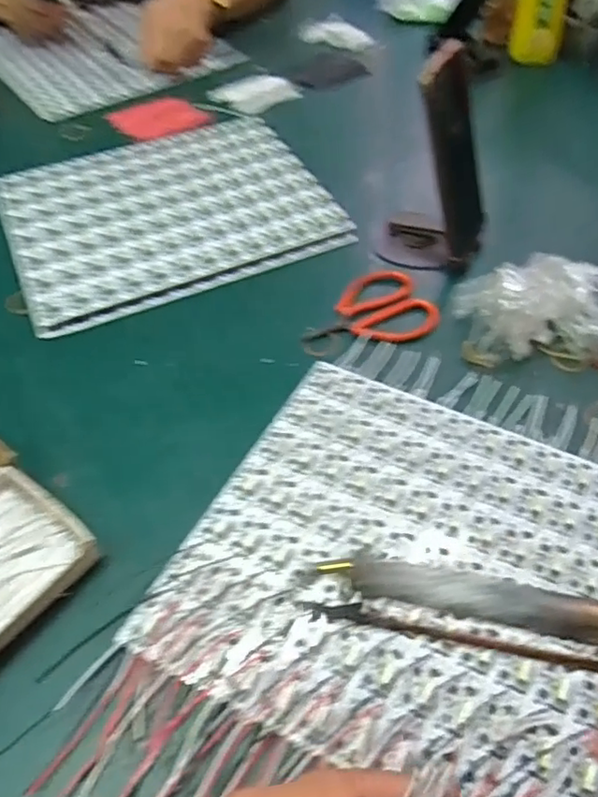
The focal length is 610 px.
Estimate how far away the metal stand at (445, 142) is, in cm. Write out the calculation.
Opposite edges: (464, 43), (409, 268)
True size ≈ 19.6 cm
Size in pixels = sqrt((464 - 409)^2 + (268 - 43)^2) = 232 px
Depth = focal length * true size / size in pixels = 610 * 19.6 / 232 = 51.5 cm
